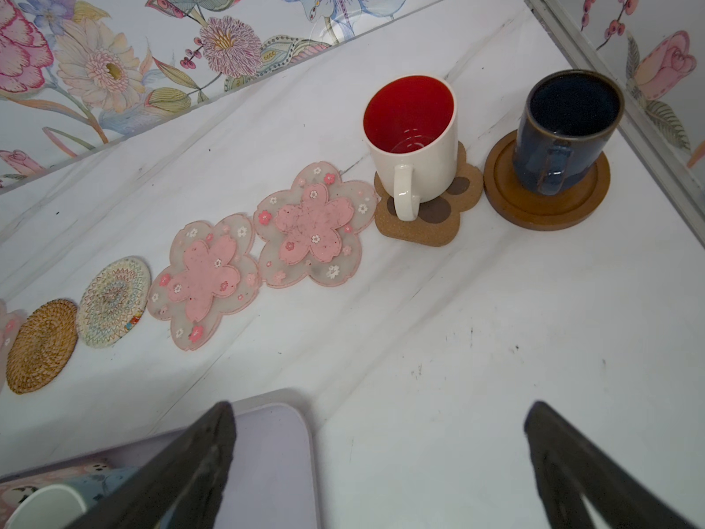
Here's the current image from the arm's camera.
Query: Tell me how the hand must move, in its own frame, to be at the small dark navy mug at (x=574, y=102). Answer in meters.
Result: right 0.163 m, up 0.080 m, forward 0.201 m
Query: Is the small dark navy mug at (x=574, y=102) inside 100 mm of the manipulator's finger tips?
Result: no
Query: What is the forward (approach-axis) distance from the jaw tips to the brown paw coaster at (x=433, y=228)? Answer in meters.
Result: about 0.214 m
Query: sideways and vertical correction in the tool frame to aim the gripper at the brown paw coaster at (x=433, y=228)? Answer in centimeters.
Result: right 6.1 cm, down 2.9 cm
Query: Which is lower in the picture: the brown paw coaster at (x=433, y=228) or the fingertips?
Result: the fingertips
